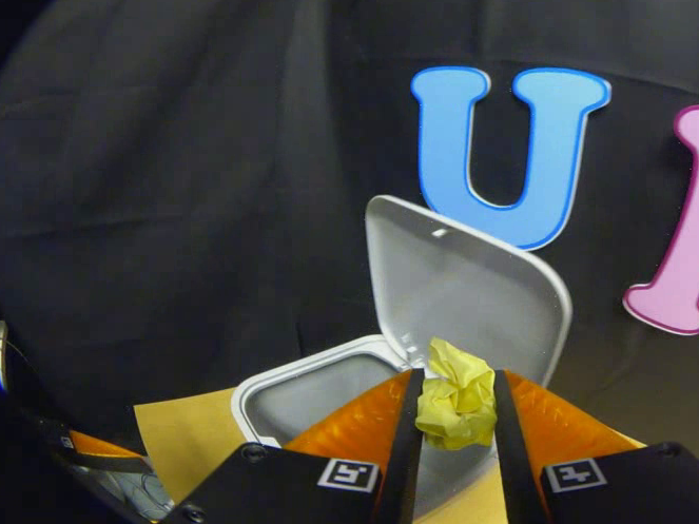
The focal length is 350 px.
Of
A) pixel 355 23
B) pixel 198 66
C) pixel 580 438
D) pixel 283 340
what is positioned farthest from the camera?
pixel 283 340

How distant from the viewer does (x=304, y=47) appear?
1.657 ft

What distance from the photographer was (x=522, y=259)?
15.8 centimetres

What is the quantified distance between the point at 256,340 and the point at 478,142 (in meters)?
0.906

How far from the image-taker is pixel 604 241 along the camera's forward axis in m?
0.287

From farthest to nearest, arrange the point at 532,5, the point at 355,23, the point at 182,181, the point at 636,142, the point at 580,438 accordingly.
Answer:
the point at 182,181 > the point at 355,23 > the point at 532,5 > the point at 636,142 > the point at 580,438

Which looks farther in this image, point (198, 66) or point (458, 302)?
point (198, 66)

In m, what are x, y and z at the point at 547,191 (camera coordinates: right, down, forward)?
(0.232, -0.096, 0.342)

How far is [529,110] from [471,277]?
286mm

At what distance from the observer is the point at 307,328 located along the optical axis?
2.931 feet

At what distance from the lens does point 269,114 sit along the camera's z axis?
612mm

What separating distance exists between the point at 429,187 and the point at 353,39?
323mm

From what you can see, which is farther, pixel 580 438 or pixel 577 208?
pixel 577 208

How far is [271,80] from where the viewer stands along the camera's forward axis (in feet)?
1.881

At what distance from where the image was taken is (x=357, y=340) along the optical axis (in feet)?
1.238

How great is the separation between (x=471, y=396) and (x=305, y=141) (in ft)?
1.942

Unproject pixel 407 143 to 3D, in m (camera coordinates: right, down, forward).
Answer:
(0.084, -0.212, 0.498)

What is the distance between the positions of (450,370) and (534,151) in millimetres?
343

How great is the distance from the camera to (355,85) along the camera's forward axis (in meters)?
0.495

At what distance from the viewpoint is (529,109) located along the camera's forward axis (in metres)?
0.323

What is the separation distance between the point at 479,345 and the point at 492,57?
401 millimetres

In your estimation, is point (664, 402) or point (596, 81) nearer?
point (596, 81)

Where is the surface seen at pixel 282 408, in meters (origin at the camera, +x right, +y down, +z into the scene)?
(-0.086, 0.181, 0.339)
